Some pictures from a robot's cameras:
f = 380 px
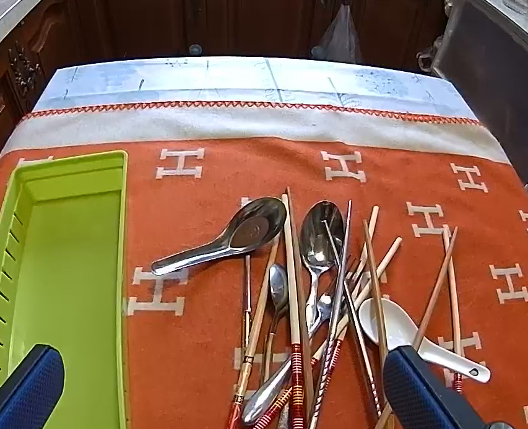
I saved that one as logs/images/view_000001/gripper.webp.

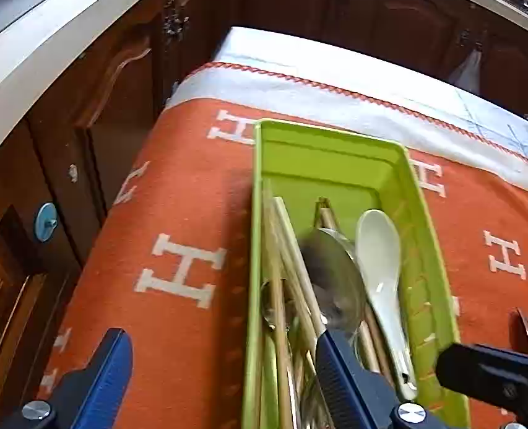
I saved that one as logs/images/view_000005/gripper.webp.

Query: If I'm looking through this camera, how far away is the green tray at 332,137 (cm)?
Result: 27.9 cm
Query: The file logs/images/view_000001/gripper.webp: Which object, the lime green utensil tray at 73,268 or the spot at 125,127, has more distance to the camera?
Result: the spot at 125,127
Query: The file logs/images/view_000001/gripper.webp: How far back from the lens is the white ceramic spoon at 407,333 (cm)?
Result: 28.6 cm
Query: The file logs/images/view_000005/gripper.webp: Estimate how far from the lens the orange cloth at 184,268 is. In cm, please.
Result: 23.1 cm
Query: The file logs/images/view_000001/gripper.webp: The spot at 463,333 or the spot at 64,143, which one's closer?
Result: the spot at 463,333
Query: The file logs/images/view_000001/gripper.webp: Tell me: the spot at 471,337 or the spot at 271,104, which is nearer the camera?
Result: the spot at 471,337
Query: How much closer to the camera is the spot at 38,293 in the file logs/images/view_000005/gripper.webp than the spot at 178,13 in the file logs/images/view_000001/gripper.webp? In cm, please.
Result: 62.6 cm
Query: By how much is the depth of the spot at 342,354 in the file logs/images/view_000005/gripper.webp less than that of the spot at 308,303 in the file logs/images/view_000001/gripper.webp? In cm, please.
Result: 20.4 cm
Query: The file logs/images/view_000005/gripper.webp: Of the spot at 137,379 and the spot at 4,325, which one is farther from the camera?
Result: the spot at 4,325
